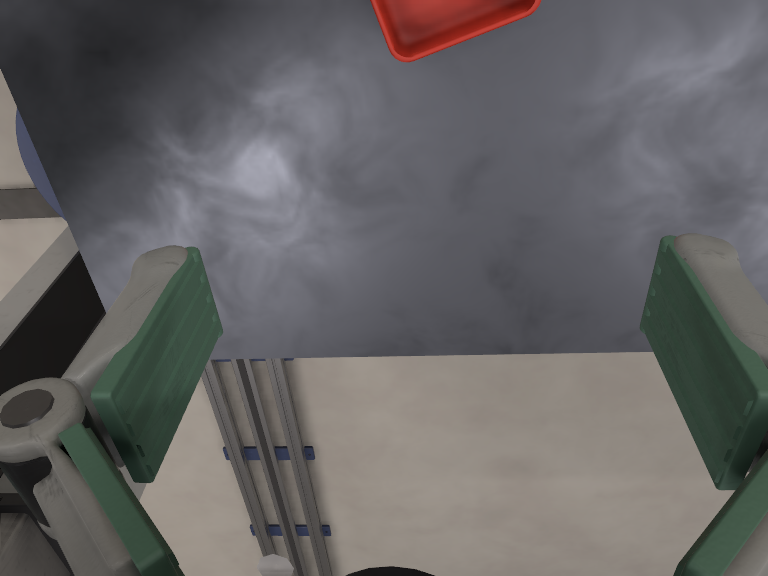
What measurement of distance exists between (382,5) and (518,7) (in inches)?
2.75

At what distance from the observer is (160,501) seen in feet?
7.260

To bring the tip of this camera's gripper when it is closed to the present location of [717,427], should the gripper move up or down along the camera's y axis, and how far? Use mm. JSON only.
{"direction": "down", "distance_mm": 24}

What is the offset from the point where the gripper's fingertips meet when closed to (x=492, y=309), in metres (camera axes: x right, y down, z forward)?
(0.071, 0.017, 0.312)

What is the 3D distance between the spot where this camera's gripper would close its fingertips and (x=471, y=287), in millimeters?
306

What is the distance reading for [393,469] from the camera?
203.7 cm

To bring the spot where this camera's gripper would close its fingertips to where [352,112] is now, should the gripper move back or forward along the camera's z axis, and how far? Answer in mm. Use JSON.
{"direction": "forward", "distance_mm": 228}

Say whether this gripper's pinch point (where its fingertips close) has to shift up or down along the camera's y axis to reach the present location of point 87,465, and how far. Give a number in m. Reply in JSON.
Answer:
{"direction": "down", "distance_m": 0.026}

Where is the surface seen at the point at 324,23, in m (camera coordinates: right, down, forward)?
(-0.033, -0.145, 0.335)

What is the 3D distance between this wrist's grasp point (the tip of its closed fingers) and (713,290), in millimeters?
57

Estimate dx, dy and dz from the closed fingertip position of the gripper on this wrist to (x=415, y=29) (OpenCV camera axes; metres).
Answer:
(0.008, -0.140, 0.196)

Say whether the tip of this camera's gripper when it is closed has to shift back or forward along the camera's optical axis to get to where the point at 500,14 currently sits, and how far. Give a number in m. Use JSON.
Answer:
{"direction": "forward", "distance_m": 0.179}

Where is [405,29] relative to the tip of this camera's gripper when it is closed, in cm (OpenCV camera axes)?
(0.3, -14.0, 19.6)

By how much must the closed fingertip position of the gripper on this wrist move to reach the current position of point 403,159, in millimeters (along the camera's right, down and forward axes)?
(3, -79, 245)

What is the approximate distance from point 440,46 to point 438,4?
2.8 cm

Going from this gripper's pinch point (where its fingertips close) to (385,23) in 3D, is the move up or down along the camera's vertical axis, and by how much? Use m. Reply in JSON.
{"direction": "up", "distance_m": 0.134}

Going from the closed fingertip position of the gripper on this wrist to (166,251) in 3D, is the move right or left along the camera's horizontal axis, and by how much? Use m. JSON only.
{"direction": "left", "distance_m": 0.055}

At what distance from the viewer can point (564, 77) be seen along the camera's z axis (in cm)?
34.6

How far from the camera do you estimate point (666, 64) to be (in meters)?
0.339
